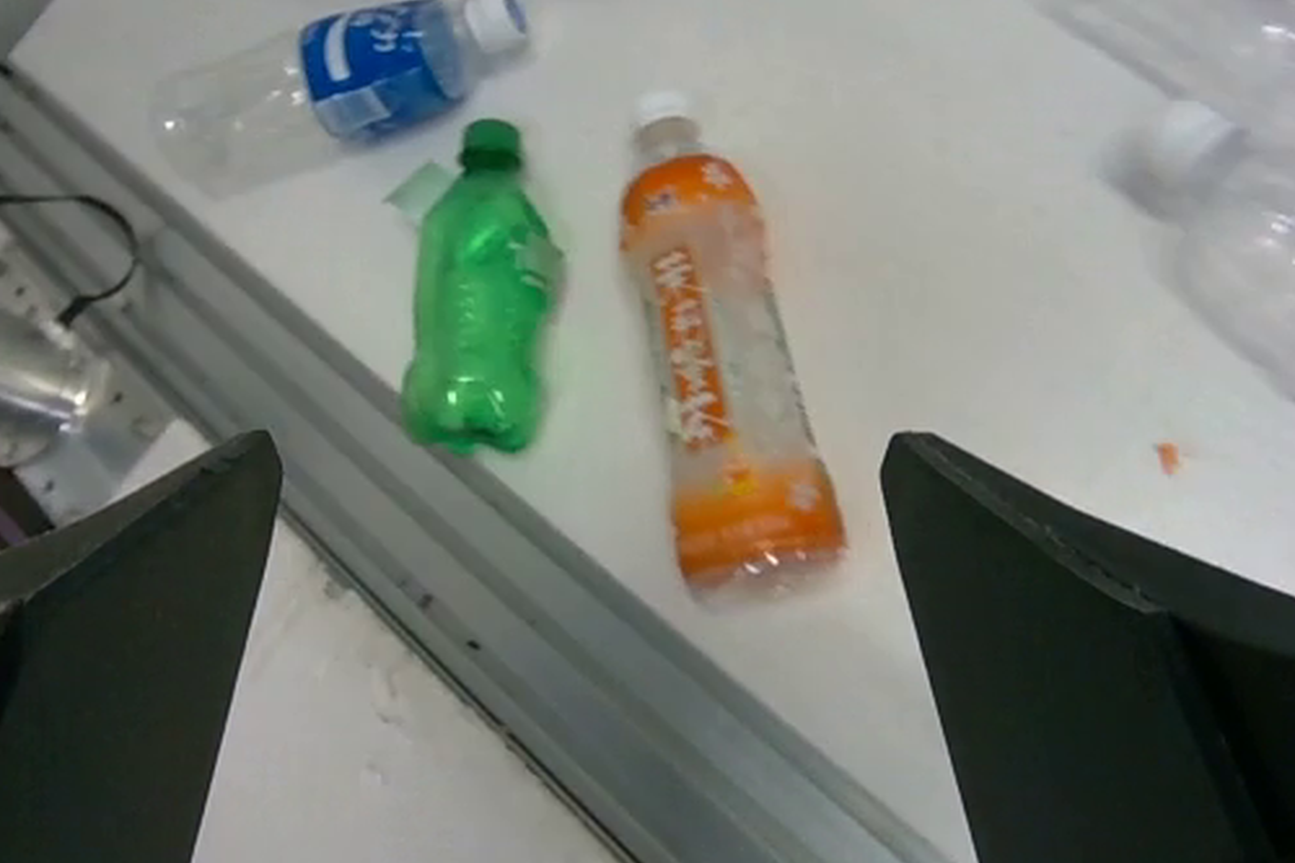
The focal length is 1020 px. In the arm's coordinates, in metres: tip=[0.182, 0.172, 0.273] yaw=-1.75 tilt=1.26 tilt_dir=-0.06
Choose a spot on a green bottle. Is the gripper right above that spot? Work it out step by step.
Green bottle: pixel (488, 263)
Going straight down, the gripper lands at: (839, 618)
Gap right in the picture: about -0.131 m
Gap up in the picture: about 0.153 m
Picture right, in the arm's axes = (cos(yaw), sin(yaw)) = (cos(-1.75), sin(-1.75)) = (-0.178, -0.984)
Picture up, in the arm's axes = (-sin(yaw), cos(yaw)) = (0.984, -0.178)
Move = gap right * picture right + gap up * picture up = -0.131 * (-0.178, -0.984) + 0.153 * (0.984, -0.178) = (0.174, 0.102) m
New position = tip + move = (0.182, 0.172) + (0.174, 0.102) = (0.356, 0.274) m
Length of the move = sqrt(0.174^2 + 0.102^2) = 0.202 m
Lined up (within 0.02 m)? 0.202 >= 0.02, so no
